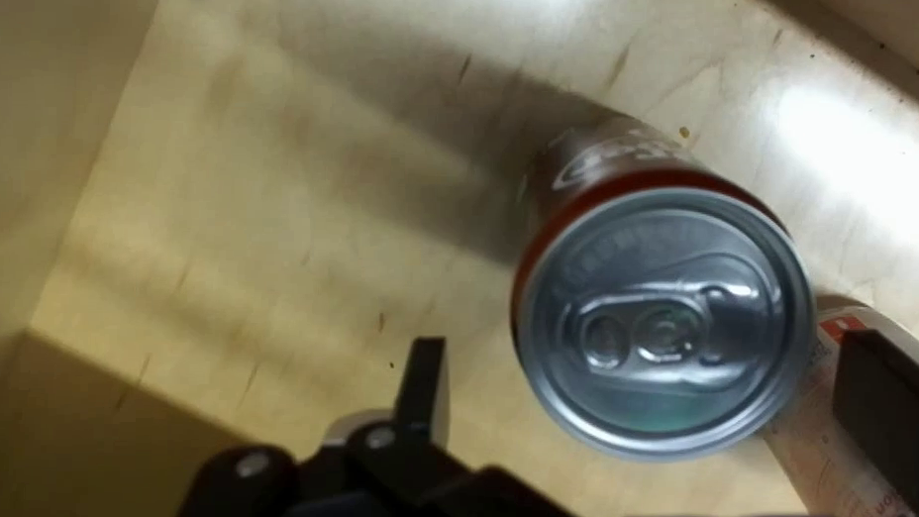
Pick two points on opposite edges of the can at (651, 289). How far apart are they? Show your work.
Actual size ≈ 5.6 cm
Opposite edges: (515, 275), (812, 306)
Size in the image = √((812 - 515)² + (306 - 275)²) = 299 px
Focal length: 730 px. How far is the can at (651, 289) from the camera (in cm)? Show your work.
Depth = focal length × actual size / size in the image = 730 × 5.6 / 299 = 13.7 cm
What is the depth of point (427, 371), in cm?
13.8
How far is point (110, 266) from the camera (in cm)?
24.4
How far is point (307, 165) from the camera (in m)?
0.23
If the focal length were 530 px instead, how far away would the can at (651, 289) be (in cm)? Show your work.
Depth = focal length × actual size / size in the image = 530 × 5.6 / 299 = 9.9 cm
